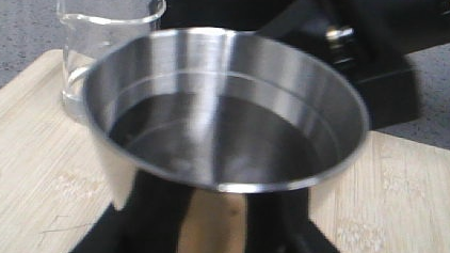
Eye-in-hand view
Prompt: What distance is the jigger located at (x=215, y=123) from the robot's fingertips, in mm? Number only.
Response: 25

